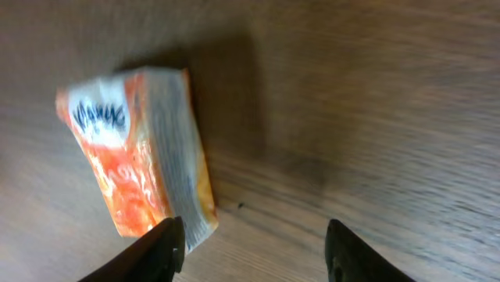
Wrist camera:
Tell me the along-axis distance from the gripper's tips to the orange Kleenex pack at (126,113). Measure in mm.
16 mm
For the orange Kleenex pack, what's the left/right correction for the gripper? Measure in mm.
Left 44 mm
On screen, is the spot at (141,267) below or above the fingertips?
Below
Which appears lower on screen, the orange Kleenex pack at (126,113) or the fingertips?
The fingertips
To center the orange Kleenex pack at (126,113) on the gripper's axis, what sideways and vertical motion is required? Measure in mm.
Left 44 mm / up 42 mm
